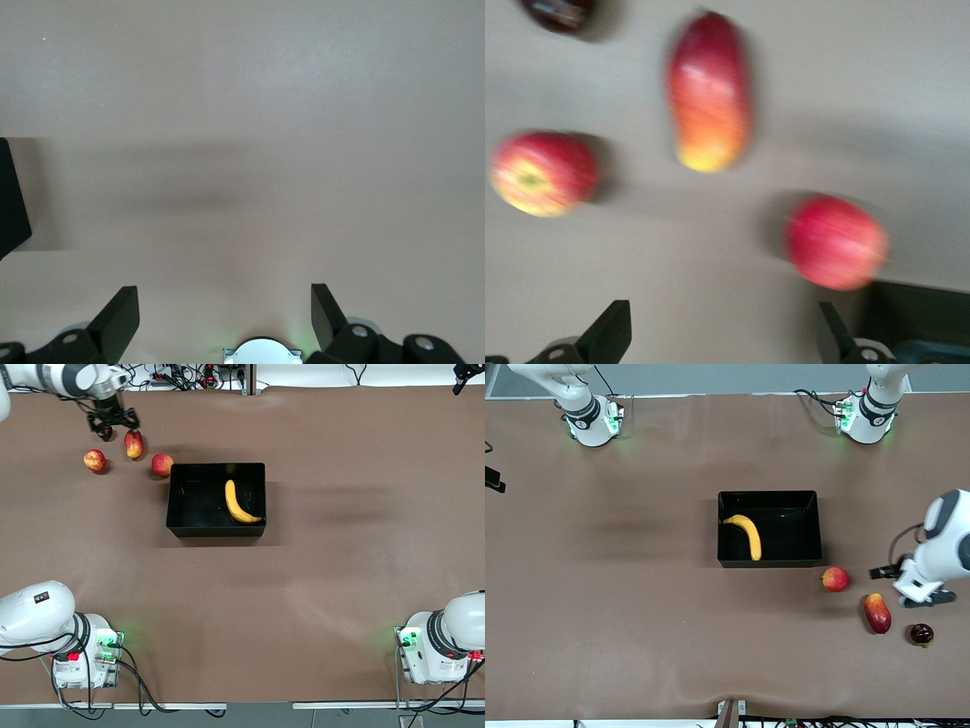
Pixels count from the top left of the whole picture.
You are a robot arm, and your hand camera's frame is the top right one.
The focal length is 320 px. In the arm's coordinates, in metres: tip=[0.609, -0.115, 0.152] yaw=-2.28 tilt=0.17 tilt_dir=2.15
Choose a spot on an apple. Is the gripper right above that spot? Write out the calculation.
Apple: pixel (540, 174)
Where the gripper would land: (740, 221)
Offset right in the image: about -0.153 m
Offset up in the image: about 0.060 m
Image right, in the arm's axes = (cos(yaw), sin(yaw)) = (cos(-2.28), sin(-2.28)) = (-0.651, -0.759)
Image up, in the arm's axes = (-sin(yaw), cos(yaw)) = (0.759, -0.651)
Move = offset right * image right + offset up * image up = -0.153 * (-0.651, -0.759) + 0.060 * (0.759, -0.651) = (0.145, 0.077) m
Goal = tip + move = (0.609, -0.115) + (0.145, 0.077) = (0.754, -0.038) m
Length of the move = sqrt(0.145^2 + 0.077^2) = 0.164 m
Lined up (within 0.02 m)? 0.164 >= 0.02, so no
